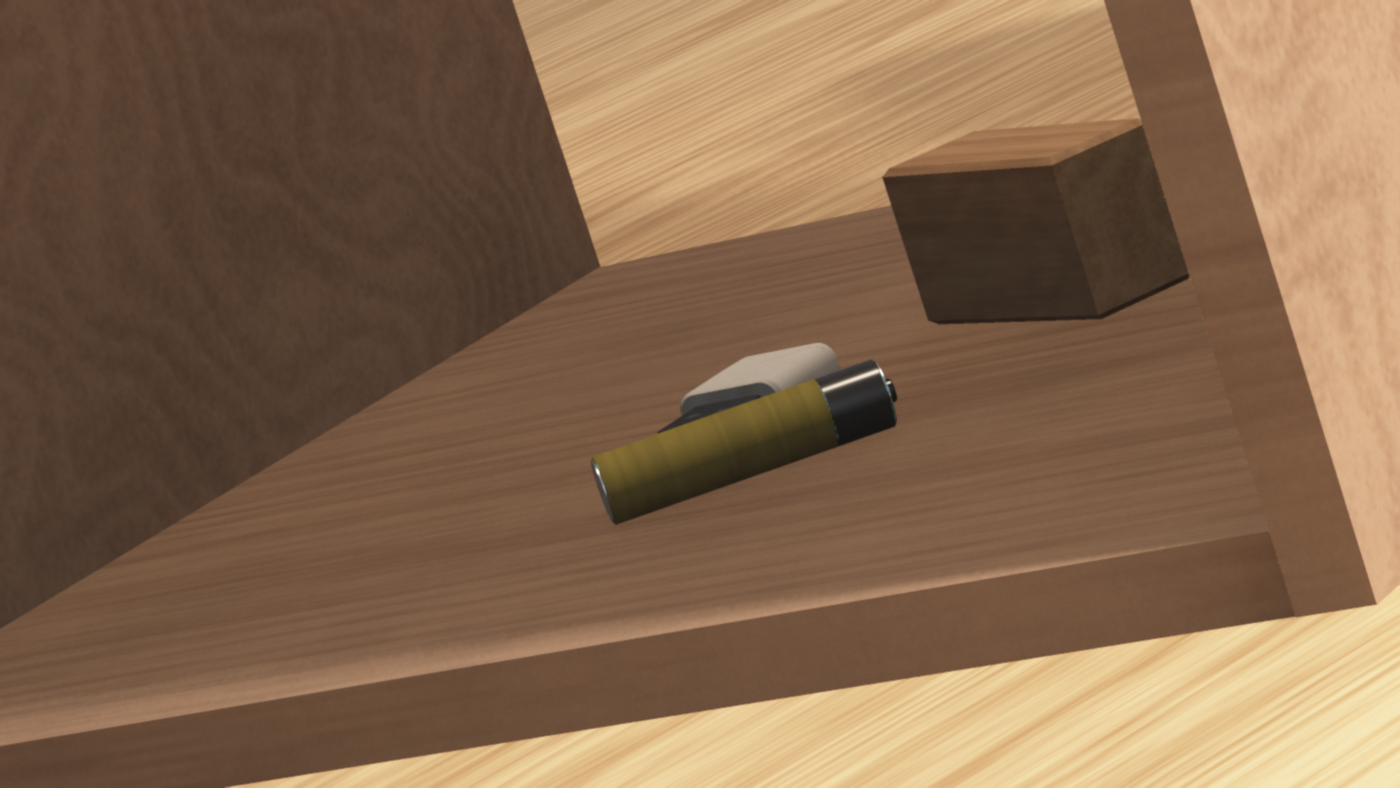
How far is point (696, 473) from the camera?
2.858 ft

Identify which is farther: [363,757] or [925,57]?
[925,57]

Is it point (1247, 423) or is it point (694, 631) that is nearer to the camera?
point (1247, 423)

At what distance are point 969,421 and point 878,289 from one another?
126 millimetres

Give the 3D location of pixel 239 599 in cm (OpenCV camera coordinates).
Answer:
(-7.0, 3.1, 91.0)

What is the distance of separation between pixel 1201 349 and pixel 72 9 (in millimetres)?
221

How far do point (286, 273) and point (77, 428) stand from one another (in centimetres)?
6.5

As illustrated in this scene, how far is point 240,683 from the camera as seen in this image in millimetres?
852

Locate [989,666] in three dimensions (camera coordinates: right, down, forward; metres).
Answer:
(0.037, 0.035, 0.774)

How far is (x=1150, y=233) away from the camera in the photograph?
0.91 metres

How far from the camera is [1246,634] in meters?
0.75

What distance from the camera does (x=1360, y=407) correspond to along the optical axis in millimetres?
747

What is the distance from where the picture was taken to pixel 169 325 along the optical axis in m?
0.99

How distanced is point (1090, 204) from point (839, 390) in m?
0.06

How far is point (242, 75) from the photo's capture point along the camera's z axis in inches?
40.24

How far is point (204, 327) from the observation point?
1.00 m

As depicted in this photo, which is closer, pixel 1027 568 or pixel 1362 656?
pixel 1362 656
